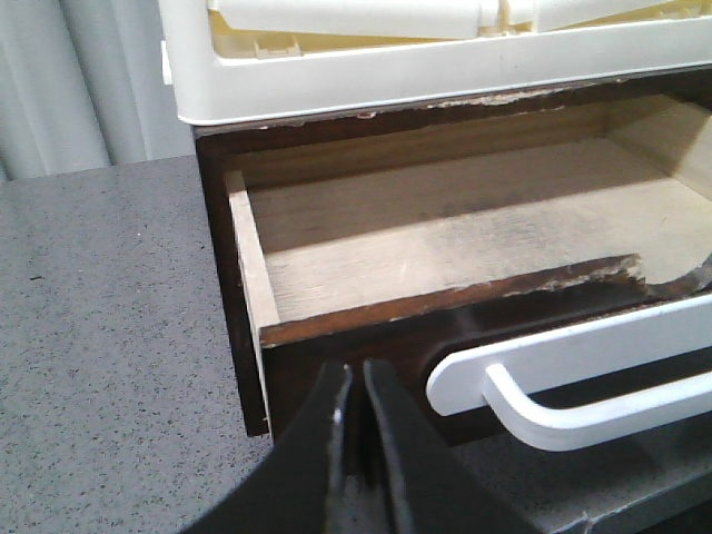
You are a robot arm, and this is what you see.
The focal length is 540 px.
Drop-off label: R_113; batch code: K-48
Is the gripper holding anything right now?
No, it doesn't appear to be holding anything.
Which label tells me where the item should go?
R_113
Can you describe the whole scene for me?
A dark brown wooden unit with an empty, light wood interior sits on a speckled grey surface. A white piece with some yellow showing inside rests on top, and a white handle-like bar runs along the lower front. Pale grey folds that look like a curtain hang in the background, and a dark, blurry shape pokes in at the bottom.
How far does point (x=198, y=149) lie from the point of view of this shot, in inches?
10.3
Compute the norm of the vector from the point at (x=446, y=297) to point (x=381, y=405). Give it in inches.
3.9
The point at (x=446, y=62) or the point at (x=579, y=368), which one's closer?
point at (x=579, y=368)
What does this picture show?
It shows a dark wooden box-like unit with a pale, empty interior and white parts above and below, standing on a speckled grey surface.
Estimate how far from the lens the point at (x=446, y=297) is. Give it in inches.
7.2
